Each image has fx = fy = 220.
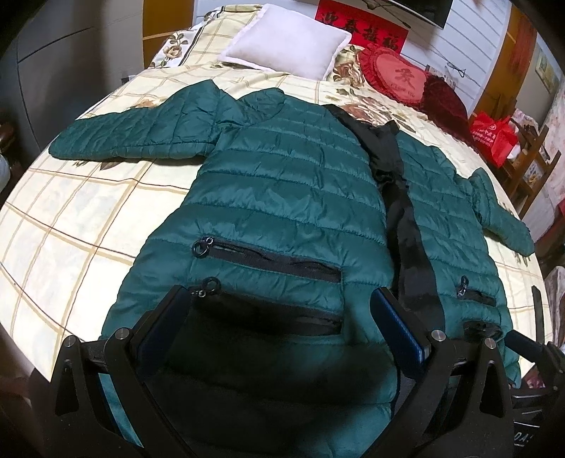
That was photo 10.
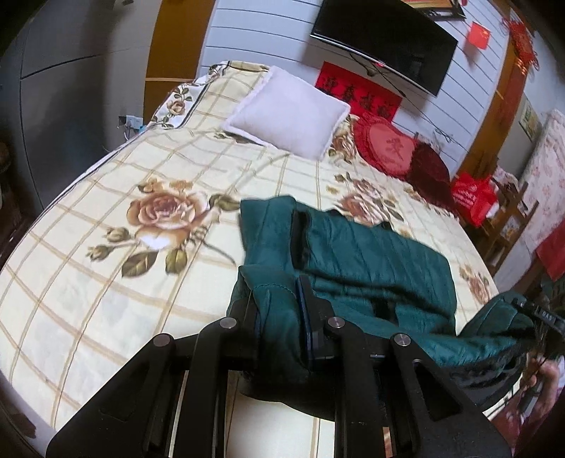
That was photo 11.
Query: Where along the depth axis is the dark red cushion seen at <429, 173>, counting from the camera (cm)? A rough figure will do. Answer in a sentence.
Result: The depth of the dark red cushion seen at <429, 173> is 106 cm.
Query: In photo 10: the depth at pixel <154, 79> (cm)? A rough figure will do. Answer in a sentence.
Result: The depth of pixel <154, 79> is 41 cm.
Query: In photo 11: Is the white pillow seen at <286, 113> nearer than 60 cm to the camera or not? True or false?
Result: false
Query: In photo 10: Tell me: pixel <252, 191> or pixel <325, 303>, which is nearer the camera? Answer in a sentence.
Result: Between pixel <325, 303> and pixel <252, 191>, the nearer to the camera turns out to be pixel <325, 303>.
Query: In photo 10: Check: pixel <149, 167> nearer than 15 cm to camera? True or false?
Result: false
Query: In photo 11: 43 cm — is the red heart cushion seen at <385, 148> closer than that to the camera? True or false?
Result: false
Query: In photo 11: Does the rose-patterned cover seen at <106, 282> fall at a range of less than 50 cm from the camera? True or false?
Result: true
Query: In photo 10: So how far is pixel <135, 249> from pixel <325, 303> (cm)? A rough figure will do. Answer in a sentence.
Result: From pixel <135, 249> to pixel <325, 303> it is 18 cm.
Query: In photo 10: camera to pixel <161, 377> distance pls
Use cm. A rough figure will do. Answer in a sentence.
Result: The distance between the lens and pixel <161, 377> is 10 cm.
